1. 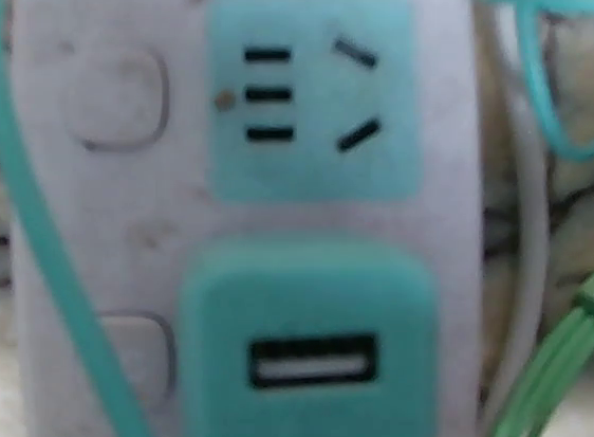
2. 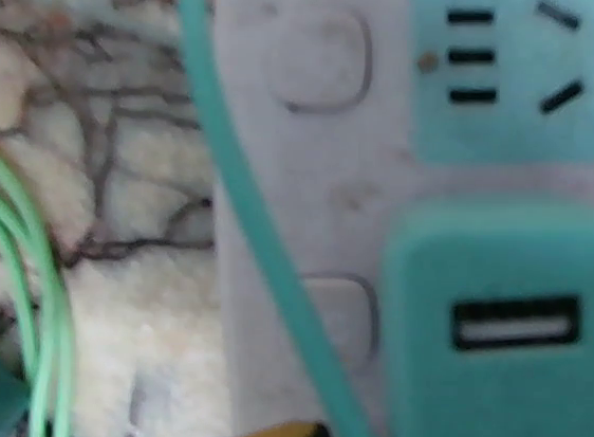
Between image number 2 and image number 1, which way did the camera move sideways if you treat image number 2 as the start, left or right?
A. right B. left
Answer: A
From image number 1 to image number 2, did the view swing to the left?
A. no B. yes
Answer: B
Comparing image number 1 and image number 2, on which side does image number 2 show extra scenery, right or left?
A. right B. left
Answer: B
